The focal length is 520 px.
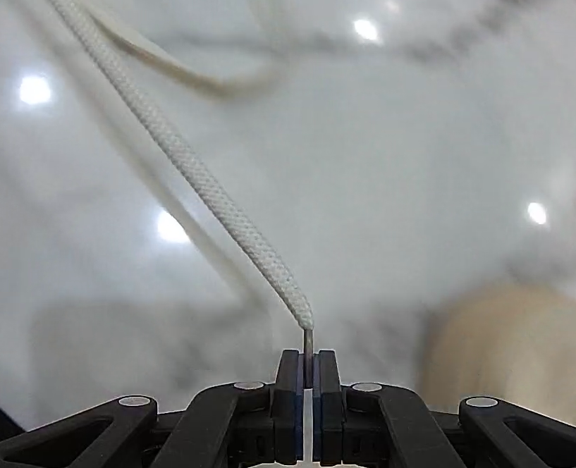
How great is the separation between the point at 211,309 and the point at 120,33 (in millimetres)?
124

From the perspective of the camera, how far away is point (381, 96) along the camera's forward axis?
23.6cm

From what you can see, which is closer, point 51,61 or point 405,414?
point 405,414

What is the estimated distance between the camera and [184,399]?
0.665ft

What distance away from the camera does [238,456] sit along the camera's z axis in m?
0.099

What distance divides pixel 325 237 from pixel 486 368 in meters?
0.086

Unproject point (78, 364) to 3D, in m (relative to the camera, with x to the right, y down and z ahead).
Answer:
(-0.083, 0.052, 0.194)

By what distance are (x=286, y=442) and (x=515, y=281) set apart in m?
0.184

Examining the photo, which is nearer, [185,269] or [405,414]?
[405,414]

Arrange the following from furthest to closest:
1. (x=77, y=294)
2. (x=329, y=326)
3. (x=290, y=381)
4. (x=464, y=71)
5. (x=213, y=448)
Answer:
(x=464, y=71) > (x=329, y=326) > (x=77, y=294) > (x=290, y=381) > (x=213, y=448)

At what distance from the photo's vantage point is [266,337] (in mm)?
213

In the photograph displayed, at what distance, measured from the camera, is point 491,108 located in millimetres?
251

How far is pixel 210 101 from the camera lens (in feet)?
0.710

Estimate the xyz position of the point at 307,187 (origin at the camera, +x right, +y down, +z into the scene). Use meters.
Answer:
(0.008, -0.020, 0.223)

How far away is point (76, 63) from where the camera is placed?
0.203 metres

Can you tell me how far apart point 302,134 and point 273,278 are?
0.063 m

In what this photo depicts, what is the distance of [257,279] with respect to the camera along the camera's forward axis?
214mm

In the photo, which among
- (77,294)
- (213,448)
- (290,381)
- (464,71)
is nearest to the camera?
(213,448)

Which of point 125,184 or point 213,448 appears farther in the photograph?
point 125,184

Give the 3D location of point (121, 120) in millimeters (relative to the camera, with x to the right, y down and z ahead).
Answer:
(-68, -46, 206)

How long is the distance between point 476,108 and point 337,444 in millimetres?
200

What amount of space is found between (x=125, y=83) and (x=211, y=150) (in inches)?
1.81

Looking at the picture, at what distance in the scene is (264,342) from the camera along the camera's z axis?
21.2 cm
